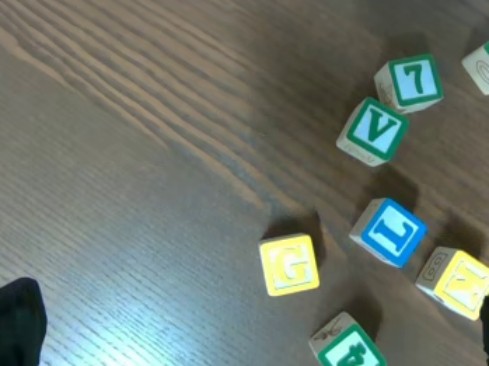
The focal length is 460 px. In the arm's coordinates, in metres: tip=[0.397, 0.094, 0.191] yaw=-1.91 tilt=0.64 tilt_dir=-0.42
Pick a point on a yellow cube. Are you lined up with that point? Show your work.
Yellow cube: pixel (286, 251)
Spot straight below the gripper: (238, 252)
Offset right in the picture ≈ 0.028 m
Offset up in the picture ≈ 0.002 m
Picture right, in the arm's axes = (cos(yaw), sin(yaw)) = (cos(-1.91), sin(-1.91)) = (-0.333, -0.943)
Picture up, in the arm's axes = (-sin(yaw), cos(yaw)) = (0.943, -0.333)
Move = offset right × picture right + offset up × picture up = 0.028 × (-0.333, -0.943) + 0.002 × (0.943, -0.333) = (-0.007, -0.027) m
Target = tip + move = (0.397, 0.094) + (-0.007, -0.027) = (0.390, 0.067) m
Length of the move = √((-0.007)² + (-0.027)²) = 0.028 m
Lined up (within 0.02 m)? 0.028 ≥ 0.02, so no
